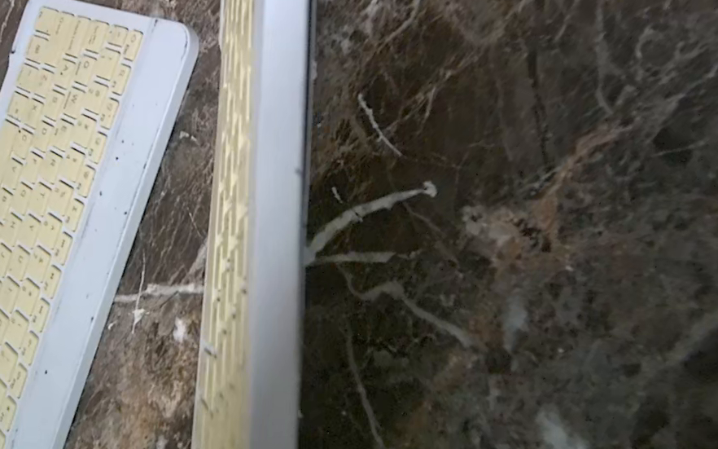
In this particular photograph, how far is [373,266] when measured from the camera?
18.5cm

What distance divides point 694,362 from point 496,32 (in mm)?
100

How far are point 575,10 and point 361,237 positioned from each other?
0.09m

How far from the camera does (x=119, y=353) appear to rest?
0.23 metres

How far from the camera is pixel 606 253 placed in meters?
0.16

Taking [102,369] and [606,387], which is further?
[102,369]

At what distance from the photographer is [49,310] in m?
0.25

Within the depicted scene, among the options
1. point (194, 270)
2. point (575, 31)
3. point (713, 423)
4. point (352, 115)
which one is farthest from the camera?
point (194, 270)

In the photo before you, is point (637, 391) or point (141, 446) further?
point (141, 446)

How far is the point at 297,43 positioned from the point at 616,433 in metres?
0.13

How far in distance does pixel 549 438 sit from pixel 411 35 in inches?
4.81

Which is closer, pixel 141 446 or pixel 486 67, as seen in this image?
pixel 486 67

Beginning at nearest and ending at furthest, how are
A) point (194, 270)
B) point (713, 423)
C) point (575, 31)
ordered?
point (713, 423) → point (575, 31) → point (194, 270)

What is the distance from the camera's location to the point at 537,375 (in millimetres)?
164

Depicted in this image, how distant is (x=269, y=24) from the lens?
0.08 m

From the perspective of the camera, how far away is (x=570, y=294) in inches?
6.42

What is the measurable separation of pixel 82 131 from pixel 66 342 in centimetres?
9.8

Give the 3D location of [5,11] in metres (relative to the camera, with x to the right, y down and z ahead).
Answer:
(-0.232, -0.131, 0.318)

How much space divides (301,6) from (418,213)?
108 mm

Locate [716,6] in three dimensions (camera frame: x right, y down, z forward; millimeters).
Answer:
(91, -54, 157)

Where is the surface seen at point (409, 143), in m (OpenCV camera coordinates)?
(0.015, -0.026, 0.185)

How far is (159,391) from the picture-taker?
0.717ft

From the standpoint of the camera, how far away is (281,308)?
0.245 feet
